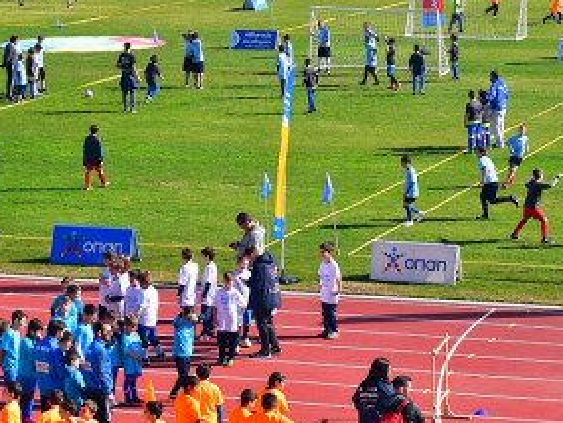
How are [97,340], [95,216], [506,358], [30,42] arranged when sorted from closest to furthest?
[97,340], [506,358], [95,216], [30,42]

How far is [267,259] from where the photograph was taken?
88.6ft

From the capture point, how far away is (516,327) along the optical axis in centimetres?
2885

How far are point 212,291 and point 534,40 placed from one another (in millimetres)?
34200

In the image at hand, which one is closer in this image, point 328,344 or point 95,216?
point 328,344

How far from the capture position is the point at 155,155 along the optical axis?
41935 mm

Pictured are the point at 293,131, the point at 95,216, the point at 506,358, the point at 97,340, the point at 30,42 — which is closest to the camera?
the point at 97,340

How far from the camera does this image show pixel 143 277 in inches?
1021

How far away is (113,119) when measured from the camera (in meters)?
46.2

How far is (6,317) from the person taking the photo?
2902 centimetres

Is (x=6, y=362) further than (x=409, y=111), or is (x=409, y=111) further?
(x=409, y=111)

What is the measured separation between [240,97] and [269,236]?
49.0 feet

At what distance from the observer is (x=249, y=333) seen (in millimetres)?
28431

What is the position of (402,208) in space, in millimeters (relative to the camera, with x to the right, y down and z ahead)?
(2262, -56, 36869)

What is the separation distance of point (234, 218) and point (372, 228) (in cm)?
260

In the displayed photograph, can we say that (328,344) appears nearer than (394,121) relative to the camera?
Yes

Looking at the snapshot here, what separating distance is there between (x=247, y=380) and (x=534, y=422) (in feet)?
13.1

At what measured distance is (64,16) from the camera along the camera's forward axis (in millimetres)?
66119

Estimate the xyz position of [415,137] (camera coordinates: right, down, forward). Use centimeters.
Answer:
(301, -166, 4395)

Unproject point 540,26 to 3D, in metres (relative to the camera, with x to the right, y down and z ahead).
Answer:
(8.32, -5.95, 63.35)

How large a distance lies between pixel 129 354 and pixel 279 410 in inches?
162

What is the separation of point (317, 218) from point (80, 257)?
5364 mm

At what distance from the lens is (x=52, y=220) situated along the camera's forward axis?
35964 mm
